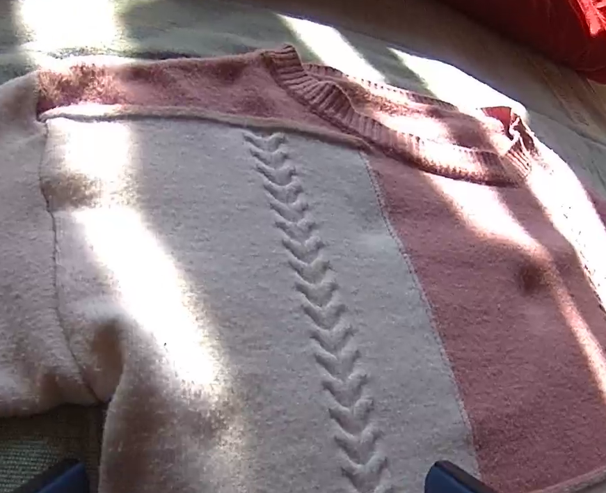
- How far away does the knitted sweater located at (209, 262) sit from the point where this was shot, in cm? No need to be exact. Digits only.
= 20
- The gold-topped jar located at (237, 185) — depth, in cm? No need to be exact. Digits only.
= No gold-topped jar visible.
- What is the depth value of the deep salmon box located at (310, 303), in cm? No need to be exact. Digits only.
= Not in this picture.
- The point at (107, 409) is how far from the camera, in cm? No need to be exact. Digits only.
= 15
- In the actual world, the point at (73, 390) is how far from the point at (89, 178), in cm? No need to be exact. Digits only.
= 9
